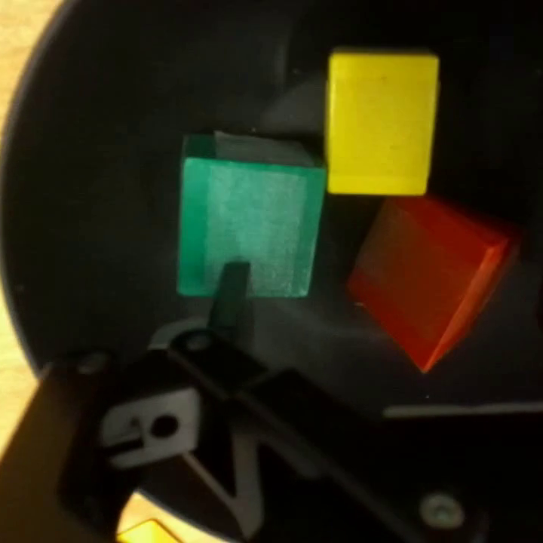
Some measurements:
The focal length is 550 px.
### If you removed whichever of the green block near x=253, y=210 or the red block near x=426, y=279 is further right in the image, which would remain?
The green block

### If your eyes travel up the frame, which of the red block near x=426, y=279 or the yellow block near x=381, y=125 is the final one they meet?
The yellow block

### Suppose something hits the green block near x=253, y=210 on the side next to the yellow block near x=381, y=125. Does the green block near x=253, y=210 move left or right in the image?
Left

